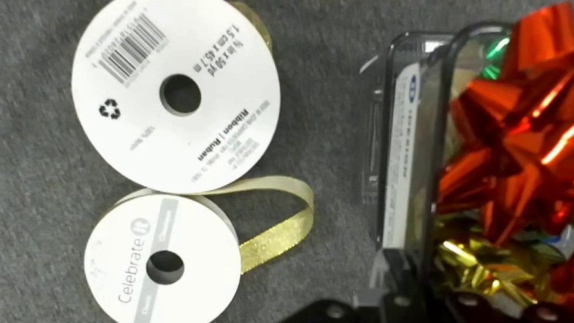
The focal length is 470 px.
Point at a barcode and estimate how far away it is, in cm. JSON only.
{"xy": [130, 49], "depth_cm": 22.3}
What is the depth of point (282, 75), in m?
0.260
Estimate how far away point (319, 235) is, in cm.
29.1
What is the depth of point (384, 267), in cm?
16.0
